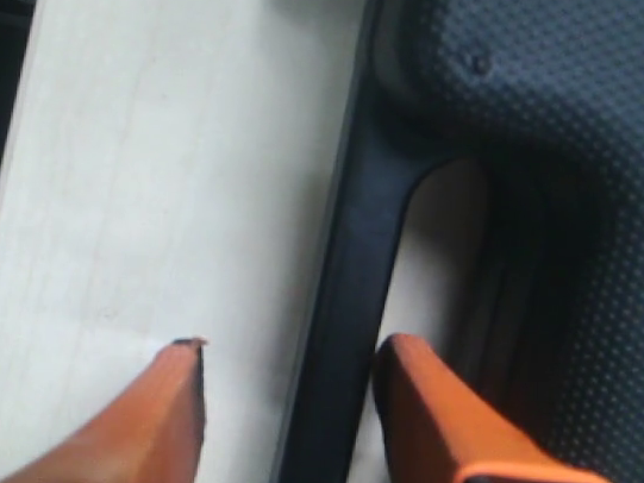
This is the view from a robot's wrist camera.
For the surface at [280, 62] and the surface at [555, 193], how much farther from the camera is the first? Give it in centimetres.
~3.6 cm
Work out how far the surface at [66, 236] is from the camera's viewpoint. Give it in centimetres.
~14.1 cm
camera to the surface at [193, 255] distance pls
Give it in centimetres.
~14.3 cm
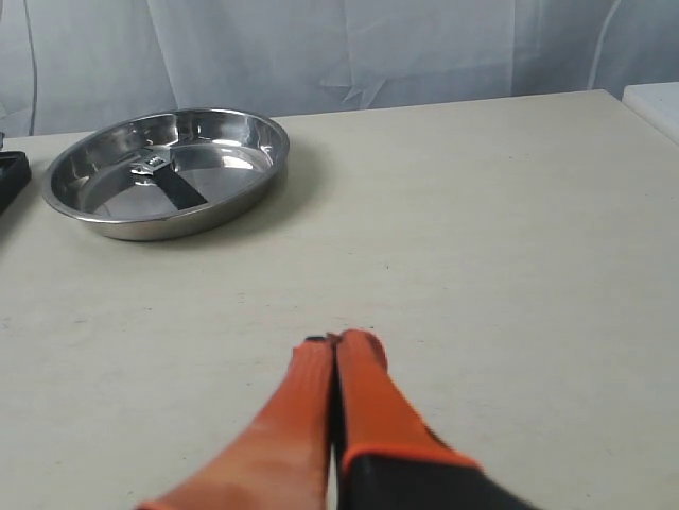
For the surface at [609, 337] and the surface at [129, 463], how much farther from the camera is the first? Give it in centimetres.
~4.8 cm
Work out how far the surface at [388, 305] is from the camera's viewpoint. Give it in centimetres.
~37.6 cm
camera to the surface at [547, 114] distance pls
Give it in centimetres.
~61.5 cm
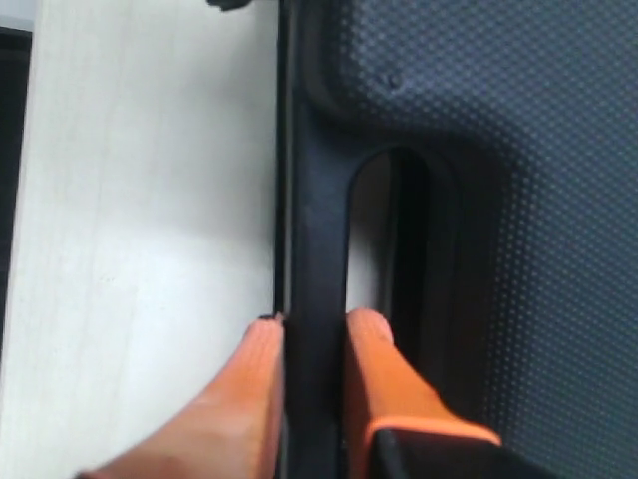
Work out how far the surface at [126, 457] is from the camera's viewpoint. Give it in centimetres.
~6.3 cm
camera to the surface at [194, 366] distance pls
Give it in centimetres.
~18.9 cm
